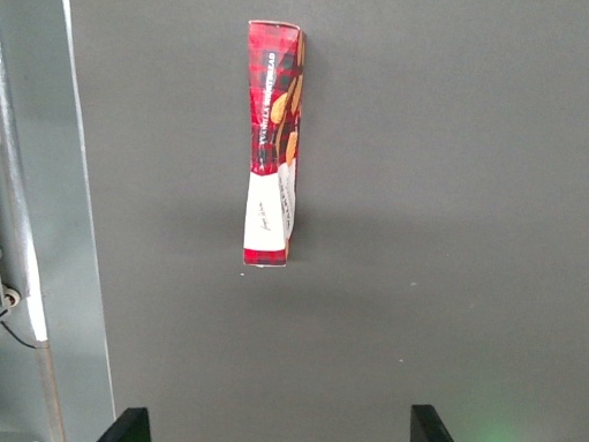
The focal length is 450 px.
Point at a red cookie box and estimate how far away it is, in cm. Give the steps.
Pixel: (274, 145)
Edge pixels: (271, 266), (276, 22)
Apparent size = sqrt((276 - 271)**2 + (266 - 22)**2) = 244 px
Real size ~ 21.3 cm
Depth = focal length * real size / apparent size = 450 * 21.3 / 244 = 39.3 cm
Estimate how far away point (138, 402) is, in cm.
63.4
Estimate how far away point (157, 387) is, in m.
0.624
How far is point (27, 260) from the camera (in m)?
1.404
